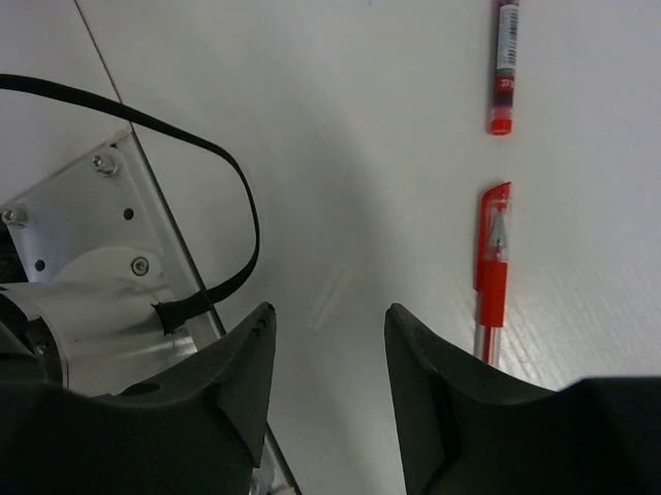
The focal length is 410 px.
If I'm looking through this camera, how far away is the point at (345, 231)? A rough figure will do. Approximately 8 inches
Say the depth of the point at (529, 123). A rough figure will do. Approximately 7 inches
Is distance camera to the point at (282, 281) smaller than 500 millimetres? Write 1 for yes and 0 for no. 1
